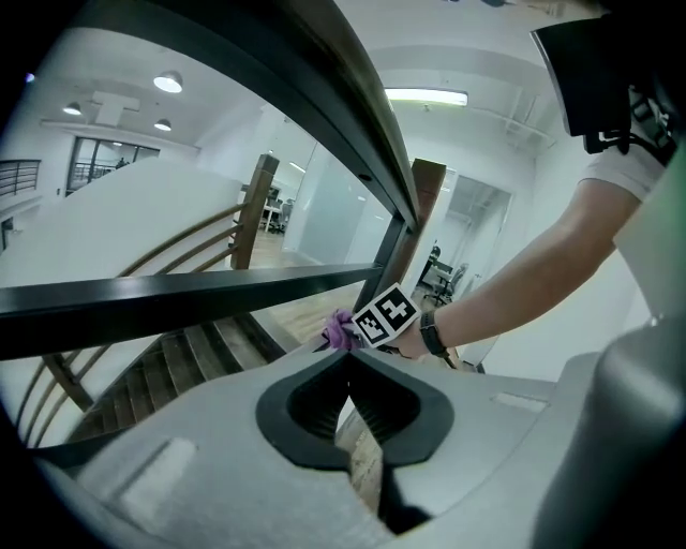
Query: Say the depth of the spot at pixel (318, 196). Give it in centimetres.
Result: 310.2 centimetres from the camera.
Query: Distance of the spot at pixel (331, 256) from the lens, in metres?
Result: The camera is 3.012 metres from the spot at pixel (331, 256).
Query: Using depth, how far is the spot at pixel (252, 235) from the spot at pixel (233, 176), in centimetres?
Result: Estimated: 147.2 centimetres.
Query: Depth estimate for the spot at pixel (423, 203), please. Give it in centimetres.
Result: About 60.1 centimetres from the camera.
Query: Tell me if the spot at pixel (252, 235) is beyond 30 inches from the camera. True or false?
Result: true
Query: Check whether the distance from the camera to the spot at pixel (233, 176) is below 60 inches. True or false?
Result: false
